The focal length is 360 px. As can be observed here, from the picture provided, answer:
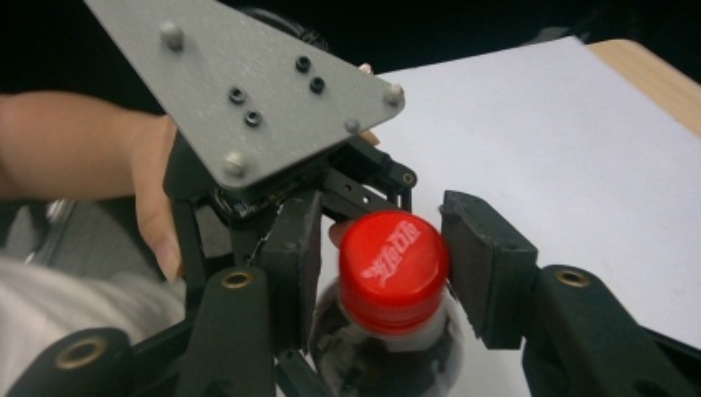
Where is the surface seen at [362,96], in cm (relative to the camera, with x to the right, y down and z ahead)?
(0.4, -3.0, 10.5)

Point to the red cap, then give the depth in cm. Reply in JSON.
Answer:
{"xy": [389, 265], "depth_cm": 10.0}

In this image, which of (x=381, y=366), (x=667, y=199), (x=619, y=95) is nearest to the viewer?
(x=381, y=366)

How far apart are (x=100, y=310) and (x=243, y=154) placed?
0.305 m

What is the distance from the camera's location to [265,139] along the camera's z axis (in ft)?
0.314

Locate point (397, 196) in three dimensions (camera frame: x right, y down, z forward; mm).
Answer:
(23, -1, 176)

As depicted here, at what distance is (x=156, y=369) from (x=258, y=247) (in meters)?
0.078

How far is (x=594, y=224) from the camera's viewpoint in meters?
0.336

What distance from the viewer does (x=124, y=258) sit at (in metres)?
1.130

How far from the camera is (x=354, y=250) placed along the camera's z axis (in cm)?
10.2

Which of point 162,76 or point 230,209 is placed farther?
point 230,209

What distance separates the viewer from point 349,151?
0.537 ft

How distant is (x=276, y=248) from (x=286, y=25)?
3.37 inches

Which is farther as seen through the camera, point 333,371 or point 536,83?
point 536,83

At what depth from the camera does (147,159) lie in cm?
17.5

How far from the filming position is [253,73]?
3.83 inches

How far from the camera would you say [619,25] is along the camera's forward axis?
3.808ft

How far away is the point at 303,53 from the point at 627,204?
376mm
